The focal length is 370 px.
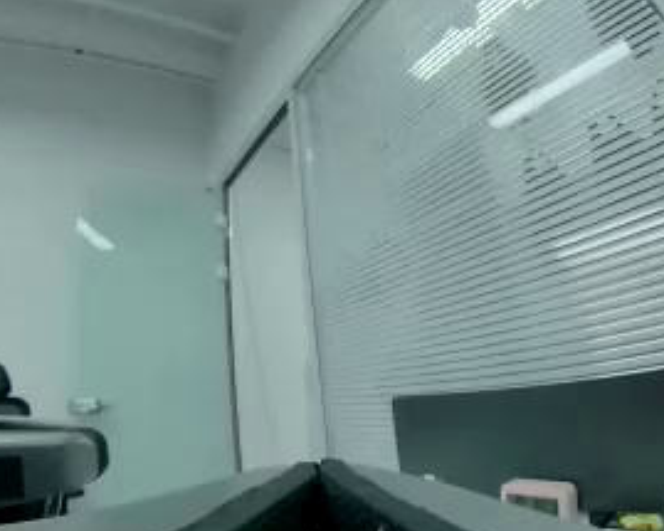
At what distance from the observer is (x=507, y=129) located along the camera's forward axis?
0.785 m

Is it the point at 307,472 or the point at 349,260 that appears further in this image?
the point at 349,260

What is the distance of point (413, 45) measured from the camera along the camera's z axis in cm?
103.8

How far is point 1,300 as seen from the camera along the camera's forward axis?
4.817 ft

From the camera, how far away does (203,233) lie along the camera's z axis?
2166 millimetres

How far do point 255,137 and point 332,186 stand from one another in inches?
32.47

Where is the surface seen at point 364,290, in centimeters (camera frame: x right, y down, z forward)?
(9.9, 7.6, 114.0)

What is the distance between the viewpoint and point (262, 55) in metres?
1.934

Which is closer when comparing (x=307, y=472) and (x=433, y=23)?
(x=307, y=472)

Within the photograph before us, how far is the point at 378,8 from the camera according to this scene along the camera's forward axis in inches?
46.61

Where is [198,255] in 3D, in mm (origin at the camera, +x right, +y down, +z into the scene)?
(-784, -62, 2108)

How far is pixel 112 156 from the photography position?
6.581ft

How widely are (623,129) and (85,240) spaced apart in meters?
2.237

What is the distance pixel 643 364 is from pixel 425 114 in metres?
0.792

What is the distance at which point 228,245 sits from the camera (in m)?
2.223

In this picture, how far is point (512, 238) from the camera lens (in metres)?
0.768

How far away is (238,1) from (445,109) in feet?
6.755

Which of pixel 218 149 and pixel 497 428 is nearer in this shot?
pixel 497 428

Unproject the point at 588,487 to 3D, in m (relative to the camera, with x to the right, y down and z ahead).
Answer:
(0.446, 0.374, 0.512)

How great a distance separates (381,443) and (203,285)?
4.726 feet

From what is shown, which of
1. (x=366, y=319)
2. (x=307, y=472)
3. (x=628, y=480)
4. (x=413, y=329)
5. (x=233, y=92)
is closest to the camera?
(x=307, y=472)

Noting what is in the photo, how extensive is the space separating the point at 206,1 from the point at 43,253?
1900mm

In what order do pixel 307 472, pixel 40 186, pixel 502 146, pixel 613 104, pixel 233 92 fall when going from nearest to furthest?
1. pixel 307 472
2. pixel 613 104
3. pixel 502 146
4. pixel 40 186
5. pixel 233 92
